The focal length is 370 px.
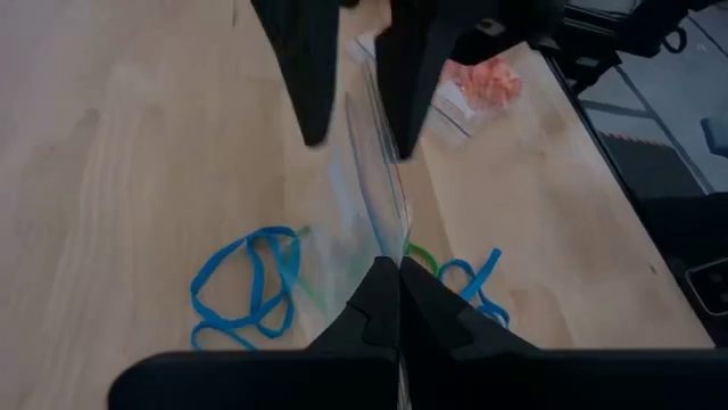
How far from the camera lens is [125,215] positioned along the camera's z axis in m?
0.23

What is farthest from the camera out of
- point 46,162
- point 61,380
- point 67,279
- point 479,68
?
point 479,68

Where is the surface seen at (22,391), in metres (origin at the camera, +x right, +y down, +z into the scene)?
(-0.162, 0.086, 0.173)

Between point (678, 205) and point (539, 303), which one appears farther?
point (678, 205)

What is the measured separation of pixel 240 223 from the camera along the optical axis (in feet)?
0.82

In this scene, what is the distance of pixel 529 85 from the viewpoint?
1.554 feet

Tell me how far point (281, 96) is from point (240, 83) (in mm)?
36

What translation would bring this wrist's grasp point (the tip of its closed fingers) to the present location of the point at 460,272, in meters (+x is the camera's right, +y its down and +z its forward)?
(0.062, 0.031, 0.175)

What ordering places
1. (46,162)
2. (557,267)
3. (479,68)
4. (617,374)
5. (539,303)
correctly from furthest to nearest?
(479,68) → (557,267) → (539,303) → (46,162) → (617,374)

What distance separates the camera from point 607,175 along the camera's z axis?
1.374ft

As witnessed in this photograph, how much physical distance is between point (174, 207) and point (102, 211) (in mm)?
40

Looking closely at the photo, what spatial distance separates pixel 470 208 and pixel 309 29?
9.45 inches

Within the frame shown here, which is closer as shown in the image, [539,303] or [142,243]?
[142,243]

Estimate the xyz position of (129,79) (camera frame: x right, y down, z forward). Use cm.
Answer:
(-18.6, -10.1, 28.5)

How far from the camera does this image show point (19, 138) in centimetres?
23.5

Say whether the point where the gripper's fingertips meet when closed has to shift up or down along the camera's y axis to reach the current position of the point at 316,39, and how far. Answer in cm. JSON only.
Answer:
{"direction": "up", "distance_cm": 7.5}

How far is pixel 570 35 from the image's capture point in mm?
582

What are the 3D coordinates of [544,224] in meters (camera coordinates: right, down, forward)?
(0.167, 0.016, 0.344)

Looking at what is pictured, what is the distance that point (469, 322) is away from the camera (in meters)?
0.07

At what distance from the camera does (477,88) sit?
15.83 inches

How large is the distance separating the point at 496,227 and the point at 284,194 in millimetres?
183

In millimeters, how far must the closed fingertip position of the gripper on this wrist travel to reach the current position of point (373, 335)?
49

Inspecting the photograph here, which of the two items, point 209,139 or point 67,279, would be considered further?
point 209,139

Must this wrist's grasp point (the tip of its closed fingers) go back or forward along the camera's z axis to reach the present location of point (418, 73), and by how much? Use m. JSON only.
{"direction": "forward", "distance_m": 0.037}

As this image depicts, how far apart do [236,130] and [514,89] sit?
300 mm

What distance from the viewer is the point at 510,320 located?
10.88 inches

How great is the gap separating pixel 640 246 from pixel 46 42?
0.56 metres
